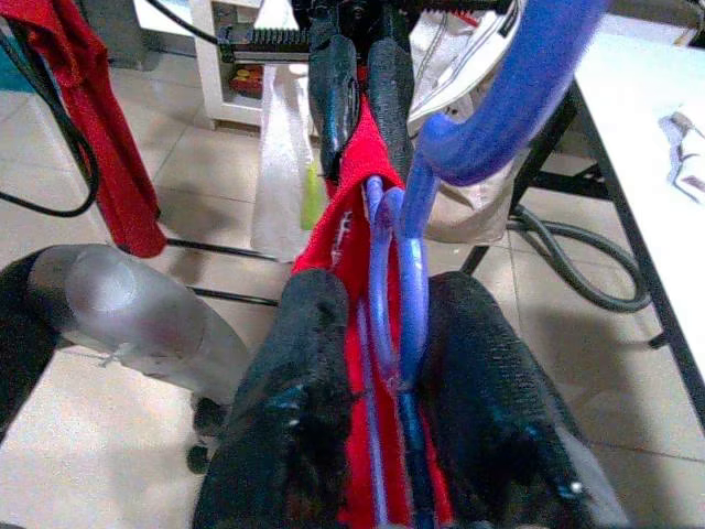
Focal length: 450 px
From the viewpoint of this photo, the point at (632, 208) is 16 inches away.
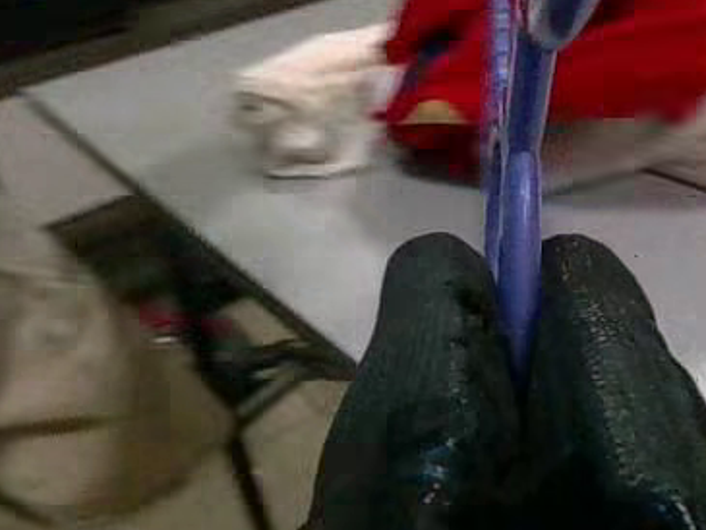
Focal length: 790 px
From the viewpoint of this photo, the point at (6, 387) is 26 inches away.
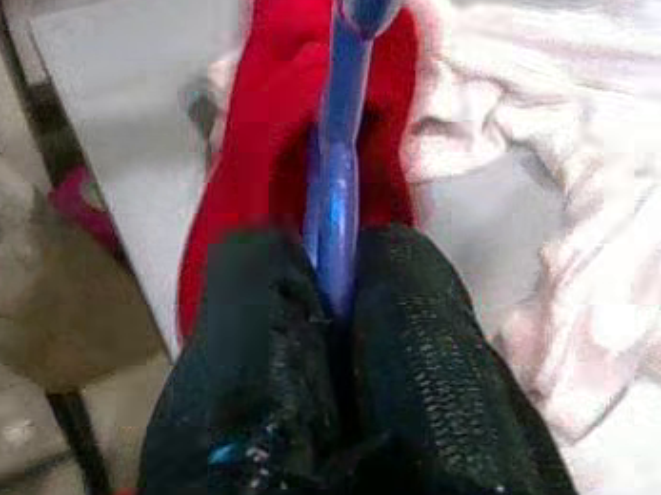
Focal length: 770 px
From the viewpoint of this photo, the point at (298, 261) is 3 inches away.
